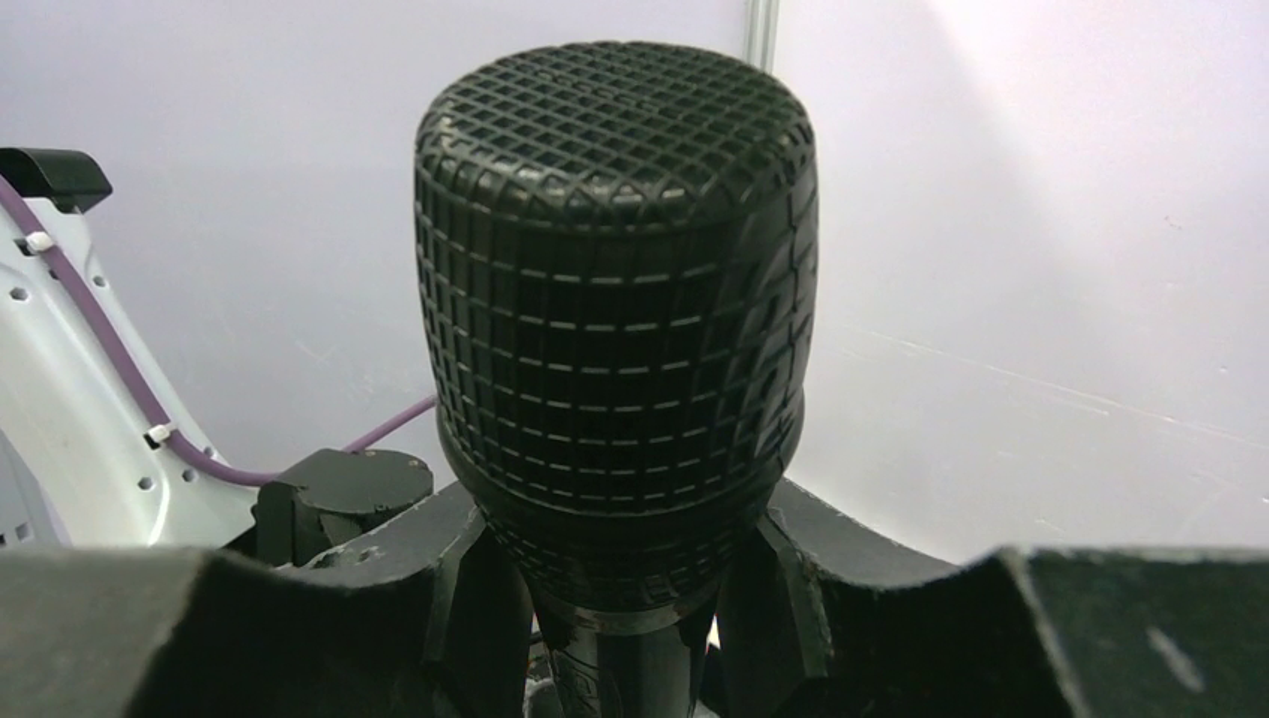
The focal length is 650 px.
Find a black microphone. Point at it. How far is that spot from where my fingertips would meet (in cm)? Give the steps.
Where the fingertips would meet: pixel (624, 433), depth ≈ 15.0 cm
Black microphone: pixel (614, 156), depth ≈ 5.1 cm
Forward = object depth − fingertip depth = 5.1 − 15.0 = -9.9 cm
Right of the fingertips ≈ 0.0 cm
Down from the fingertips ≈ -3.3 cm
Total distance = √(forward² + right² + down²) = √((-9.9)² + 0.0² + (-3.3)²) = 10.4 cm
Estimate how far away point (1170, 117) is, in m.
0.511
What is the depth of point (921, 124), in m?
0.684
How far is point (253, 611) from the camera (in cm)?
3.5
